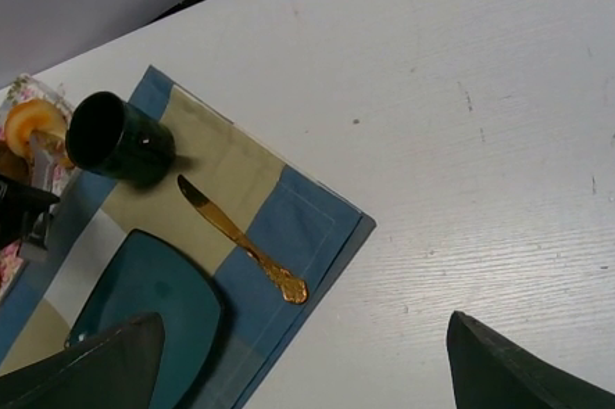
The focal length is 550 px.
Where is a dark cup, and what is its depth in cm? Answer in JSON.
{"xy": [133, 154], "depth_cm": 58.4}
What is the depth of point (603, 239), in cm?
42.9
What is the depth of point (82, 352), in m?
0.107
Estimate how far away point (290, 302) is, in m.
0.537
